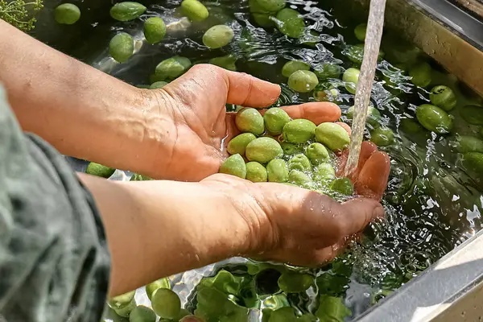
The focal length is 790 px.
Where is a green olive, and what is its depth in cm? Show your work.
Pixel: (434, 118)
Edges: (416, 109), (452, 128)
Size in pixels = √((452 − 416)² + (128 − 109)²) = 41 px
Real size ≈ 2.9 cm
Distance from the camera = focal length × real size ÷ size in pixels = 790 × 2.9 ÷ 41 = 55.9 cm
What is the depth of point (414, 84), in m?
0.593
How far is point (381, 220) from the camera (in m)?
0.522
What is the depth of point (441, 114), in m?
0.565
